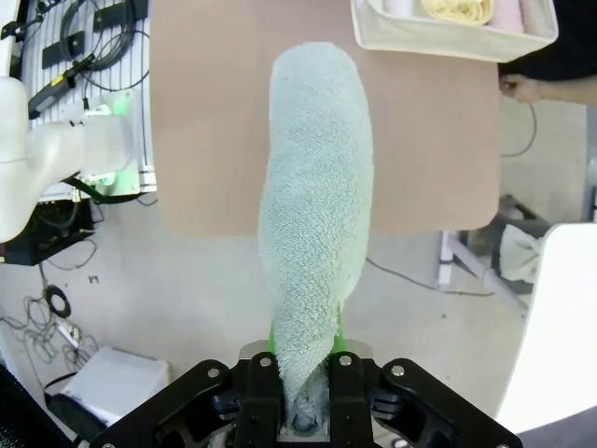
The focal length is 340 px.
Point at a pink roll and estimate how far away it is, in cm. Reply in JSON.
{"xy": [506, 18], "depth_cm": 36.6}
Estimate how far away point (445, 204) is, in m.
0.528
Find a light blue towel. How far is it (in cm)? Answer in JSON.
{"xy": [315, 201], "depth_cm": 12.6}
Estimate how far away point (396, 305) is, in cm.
156.3
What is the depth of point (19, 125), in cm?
34.6
